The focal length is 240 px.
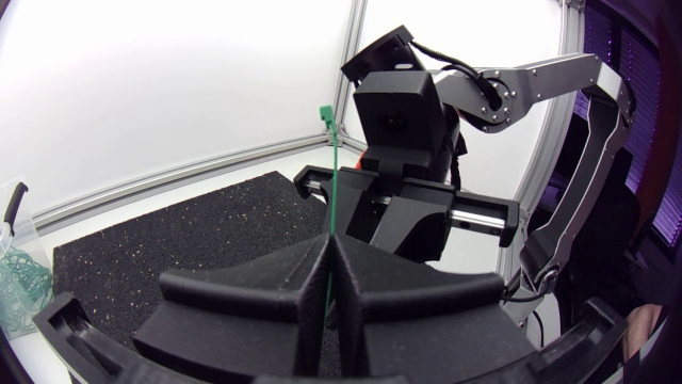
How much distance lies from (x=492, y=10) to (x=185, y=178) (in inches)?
38.16

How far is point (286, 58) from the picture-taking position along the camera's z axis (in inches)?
25.69

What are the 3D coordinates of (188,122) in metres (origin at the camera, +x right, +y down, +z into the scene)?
(-0.351, -0.128, 0.511)

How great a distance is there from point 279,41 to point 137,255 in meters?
0.63

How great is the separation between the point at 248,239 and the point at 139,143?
35.0cm

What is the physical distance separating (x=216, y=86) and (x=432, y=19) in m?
0.67

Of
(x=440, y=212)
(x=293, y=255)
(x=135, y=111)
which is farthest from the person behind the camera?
(x=135, y=111)

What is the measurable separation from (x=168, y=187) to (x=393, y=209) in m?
0.55

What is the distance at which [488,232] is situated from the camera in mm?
115

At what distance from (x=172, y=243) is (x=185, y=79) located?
36.7cm

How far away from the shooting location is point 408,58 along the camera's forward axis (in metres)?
0.18

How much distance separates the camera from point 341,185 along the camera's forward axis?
0.486 ft

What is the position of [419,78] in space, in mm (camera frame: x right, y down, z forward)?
(48, -52, 118)

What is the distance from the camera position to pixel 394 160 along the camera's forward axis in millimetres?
141

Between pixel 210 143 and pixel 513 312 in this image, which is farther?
pixel 210 143

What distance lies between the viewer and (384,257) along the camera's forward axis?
0.07 meters

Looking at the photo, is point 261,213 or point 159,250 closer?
point 159,250

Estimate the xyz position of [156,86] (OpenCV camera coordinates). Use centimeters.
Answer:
(-38.7, -19.3, 40.7)

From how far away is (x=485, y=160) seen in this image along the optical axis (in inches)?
24.71

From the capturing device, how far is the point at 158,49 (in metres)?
0.37

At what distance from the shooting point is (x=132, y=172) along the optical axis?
43.1cm

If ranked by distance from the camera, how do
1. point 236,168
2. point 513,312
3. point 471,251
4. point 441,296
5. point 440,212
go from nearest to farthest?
point 441,296, point 440,212, point 513,312, point 471,251, point 236,168

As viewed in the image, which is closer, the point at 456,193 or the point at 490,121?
the point at 456,193
